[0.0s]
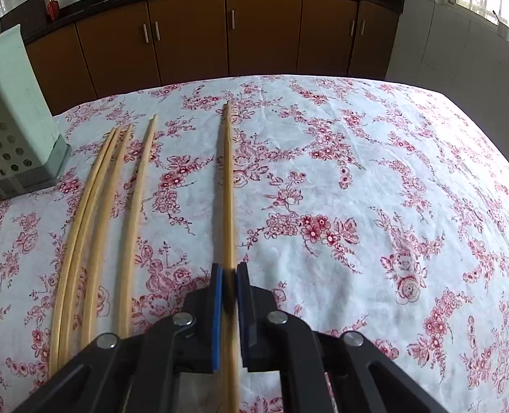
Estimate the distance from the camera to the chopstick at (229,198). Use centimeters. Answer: 16.1
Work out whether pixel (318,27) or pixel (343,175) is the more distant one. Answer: pixel (318,27)
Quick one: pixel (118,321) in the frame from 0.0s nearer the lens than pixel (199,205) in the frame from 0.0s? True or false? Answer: True
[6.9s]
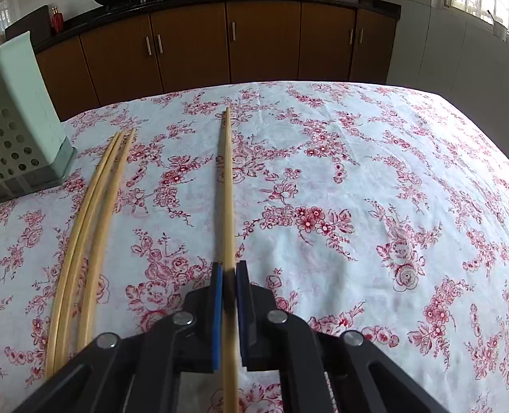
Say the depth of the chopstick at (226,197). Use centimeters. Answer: 16.6
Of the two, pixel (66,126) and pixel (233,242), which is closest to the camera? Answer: pixel (233,242)
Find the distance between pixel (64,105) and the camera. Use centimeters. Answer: 99.4
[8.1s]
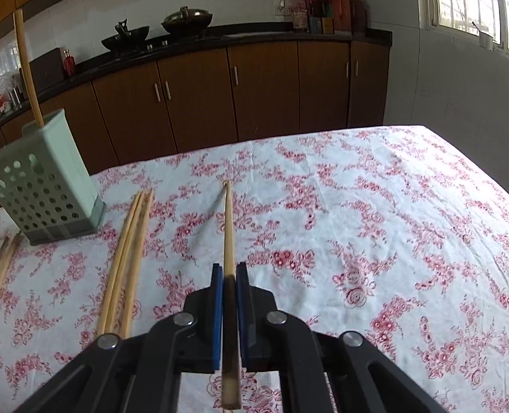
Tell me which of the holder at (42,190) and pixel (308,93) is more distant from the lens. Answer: pixel (308,93)
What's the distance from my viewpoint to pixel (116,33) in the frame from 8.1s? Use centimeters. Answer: 123.8
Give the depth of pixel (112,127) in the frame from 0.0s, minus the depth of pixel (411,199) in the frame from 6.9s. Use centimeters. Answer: 4.2
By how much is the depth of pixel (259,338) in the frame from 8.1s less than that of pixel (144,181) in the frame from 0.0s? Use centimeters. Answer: 9.7
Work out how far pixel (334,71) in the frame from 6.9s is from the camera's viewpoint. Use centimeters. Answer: 136.3
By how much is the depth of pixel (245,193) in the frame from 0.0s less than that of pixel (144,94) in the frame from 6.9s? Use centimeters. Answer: 99.6
